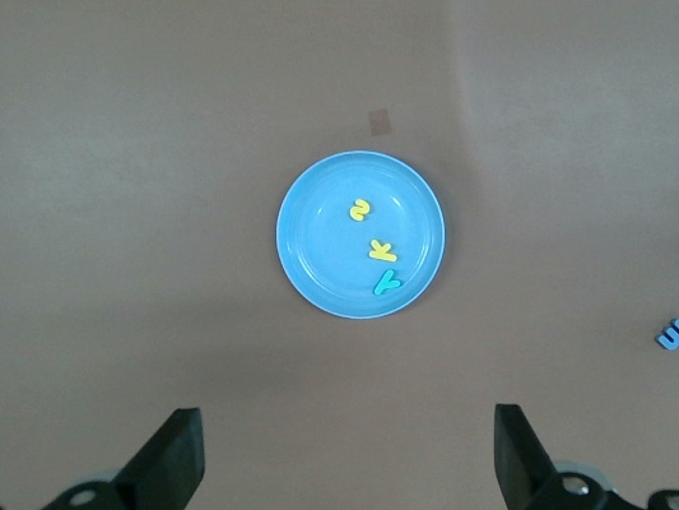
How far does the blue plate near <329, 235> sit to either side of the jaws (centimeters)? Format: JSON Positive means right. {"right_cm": -5.4}
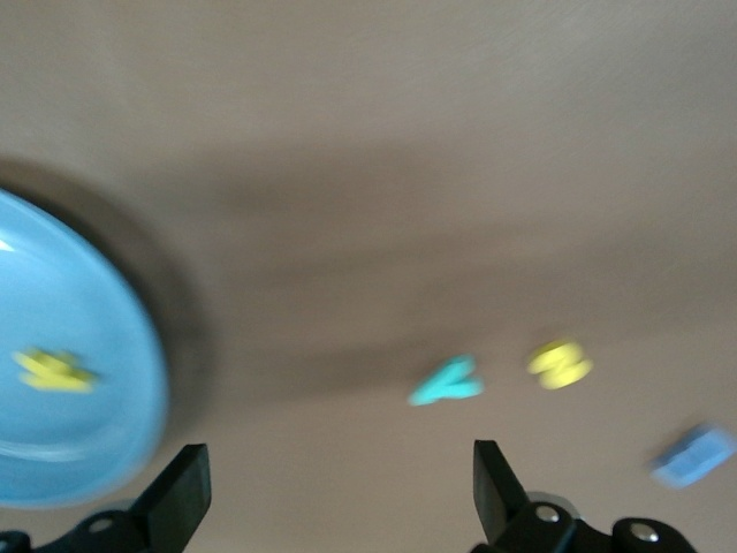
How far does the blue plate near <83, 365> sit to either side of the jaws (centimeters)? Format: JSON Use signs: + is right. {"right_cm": -15.2}
